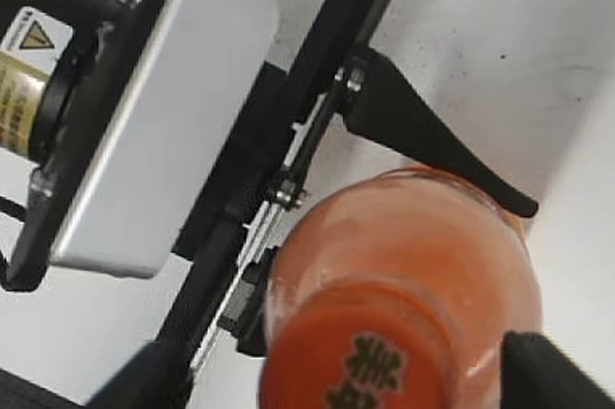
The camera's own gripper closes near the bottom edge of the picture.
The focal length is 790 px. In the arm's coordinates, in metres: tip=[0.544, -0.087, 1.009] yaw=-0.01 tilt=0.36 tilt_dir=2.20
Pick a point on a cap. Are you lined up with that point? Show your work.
Cap: at (356, 390)
Spot straight below the gripper: (343, 400)
Offset right in the image ~ 0.004 m
Offset up in the image ~ 0.004 m
Image right, in the arm's axes = (cos(yaw), sin(yaw)) = (cos(-0.01), sin(-0.01)) = (1.000, -0.010)
Image up, in the arm's axes = (-sin(yaw), cos(yaw)) = (0.010, 1.000)
Move = offset right * image right + offset up * image up = 0.004 * (1.000, -0.010) + 0.004 * (0.010, 1.000) = (0.004, 0.004) m
New position = tip + move = (0.544, -0.087) + (0.004, 0.004) = (0.548, -0.083) m
Length of the move = sqrt(0.004**2 + 0.004**2) = 0.006 m
Lined up (within 0.02 m)? 0.006 < 0.02, so yes
